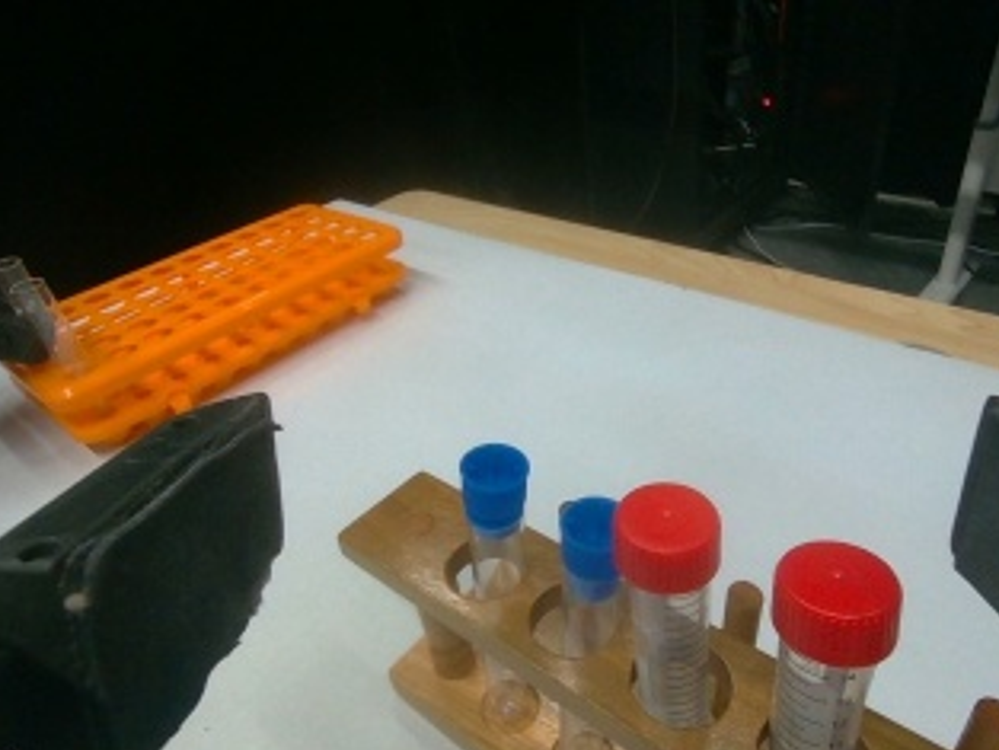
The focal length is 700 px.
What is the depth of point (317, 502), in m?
0.34
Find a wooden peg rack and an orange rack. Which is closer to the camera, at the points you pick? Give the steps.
Wooden peg rack: at (406, 540), depth ≈ 19.8 cm
Orange rack: at (177, 327), depth ≈ 40.1 cm
Compare the depths: 19.8 < 40.1
Answer: wooden peg rack
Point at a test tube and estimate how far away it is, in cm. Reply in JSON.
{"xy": [665, 512], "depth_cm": 13.5}
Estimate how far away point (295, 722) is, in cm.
24.6
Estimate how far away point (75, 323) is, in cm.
42.7
